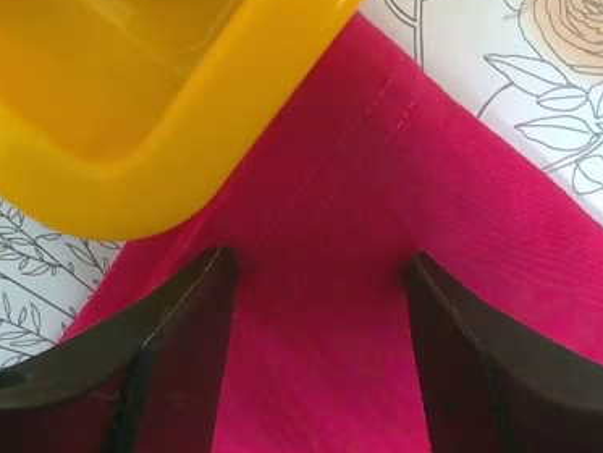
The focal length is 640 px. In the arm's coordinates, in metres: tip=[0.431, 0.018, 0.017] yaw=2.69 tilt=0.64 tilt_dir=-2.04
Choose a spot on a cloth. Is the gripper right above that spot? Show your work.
Cloth: at (371, 173)
Where the gripper would land: (314, 264)
Error right in the picture ≈ 0.013 m
Error up in the picture ≈ 0.022 m
Picture right, in the arm's axes = (cos(yaw), sin(yaw)) = (cos(2.69), sin(2.69)) = (-0.900, 0.436)
Picture up, in the arm's axes = (-sin(yaw), cos(yaw)) = (-0.436, -0.900)
Move = error right · picture right + error up · picture up = 0.013 · (-0.900, 0.436) + 0.022 · (-0.436, -0.900) = (-0.021, -0.014) m
New position = tip + move = (0.431, 0.018) + (-0.021, -0.014) = (0.410, 0.004) m
Distance to move = √((-0.021)² + (-0.014)²) = 0.025 m
Lined up (within 0.02 m)? 0.025 ≥ 0.02, so no
